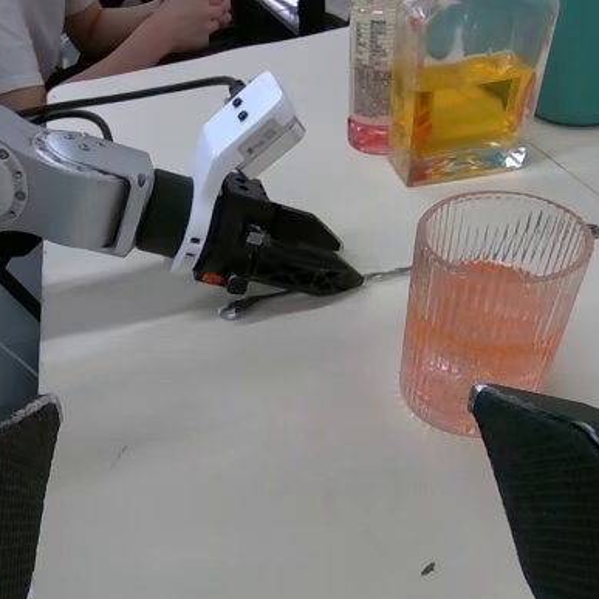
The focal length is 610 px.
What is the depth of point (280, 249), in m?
0.35
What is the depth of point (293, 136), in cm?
32.4
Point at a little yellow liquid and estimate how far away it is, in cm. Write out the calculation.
Pixel: (458, 123)
Edge pixels: (454, 64), (473, 174)
Apparent span = √((473 - 454)² + (174 - 64)²) = 112 px
Actual span ≈ 8.2 cm
Depth = focal length × actual span / apparent span = 610 × 8.2 / 112 = 44.7 cm
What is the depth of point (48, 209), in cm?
32.5
